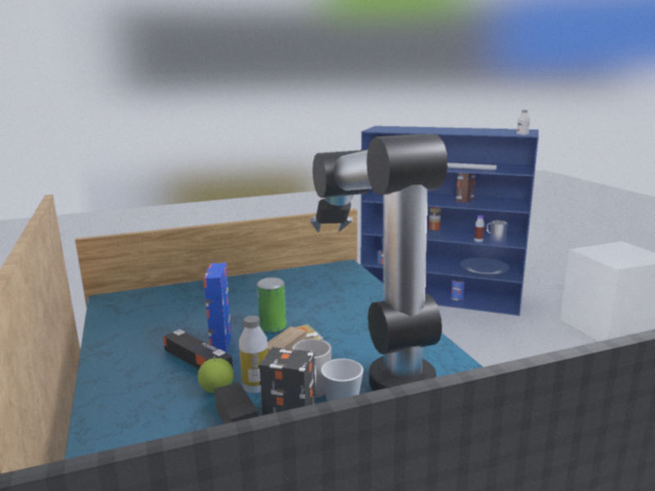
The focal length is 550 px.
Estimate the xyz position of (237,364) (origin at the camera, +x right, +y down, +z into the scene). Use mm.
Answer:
(-198, 260, 1199)

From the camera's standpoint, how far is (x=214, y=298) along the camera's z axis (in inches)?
47.34

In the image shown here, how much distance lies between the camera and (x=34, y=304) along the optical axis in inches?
42.38

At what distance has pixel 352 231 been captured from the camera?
179.8cm

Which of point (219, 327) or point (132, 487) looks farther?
point (219, 327)

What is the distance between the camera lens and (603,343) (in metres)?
0.689

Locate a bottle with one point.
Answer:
[252,353]

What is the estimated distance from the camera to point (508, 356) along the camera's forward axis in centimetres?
253.2

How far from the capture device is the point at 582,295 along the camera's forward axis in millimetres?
2702

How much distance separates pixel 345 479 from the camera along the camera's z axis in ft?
1.946

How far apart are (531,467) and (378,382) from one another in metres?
0.407

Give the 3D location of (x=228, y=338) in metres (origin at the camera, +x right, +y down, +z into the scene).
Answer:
(-0.231, 0.215, 1.272)

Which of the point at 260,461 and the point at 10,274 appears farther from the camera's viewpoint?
the point at 10,274

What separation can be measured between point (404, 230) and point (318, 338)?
1.439ft

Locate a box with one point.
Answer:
(192, 349)

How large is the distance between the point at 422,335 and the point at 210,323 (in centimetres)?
47.9

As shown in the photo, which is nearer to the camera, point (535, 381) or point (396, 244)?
point (535, 381)

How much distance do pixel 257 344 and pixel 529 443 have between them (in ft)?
1.802

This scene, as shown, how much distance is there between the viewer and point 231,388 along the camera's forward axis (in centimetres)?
102.6
